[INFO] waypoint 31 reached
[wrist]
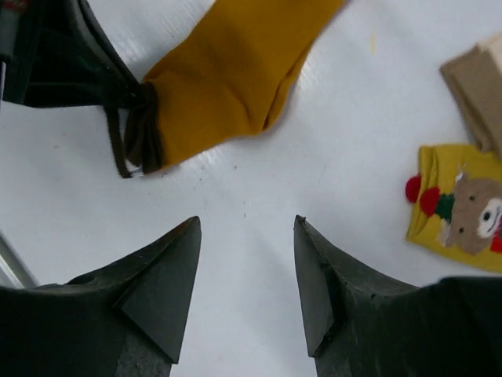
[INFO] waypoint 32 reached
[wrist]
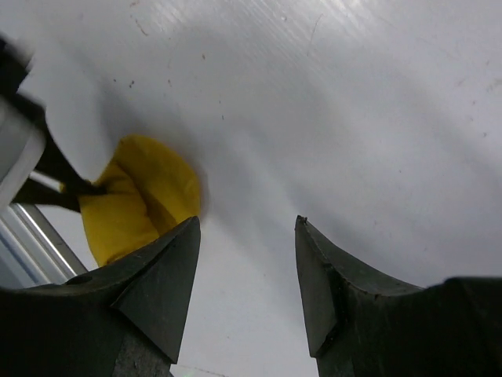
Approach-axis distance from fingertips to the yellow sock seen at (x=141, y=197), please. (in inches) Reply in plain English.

Along the tool axis, the yellow sock seen at (x=141, y=197) sits beyond the tool tip by 2.3 in.

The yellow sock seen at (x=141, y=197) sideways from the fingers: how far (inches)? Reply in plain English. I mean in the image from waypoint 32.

To line the gripper up with the yellow sock seen at (x=141, y=197), it needs to move 3.2 in left.

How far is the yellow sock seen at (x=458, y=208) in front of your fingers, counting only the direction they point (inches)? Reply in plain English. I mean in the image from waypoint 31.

Projected onto the approach axis, the distance from the fingertips to the yellow sock seen at (x=458, y=208) comes to 1.6 in.

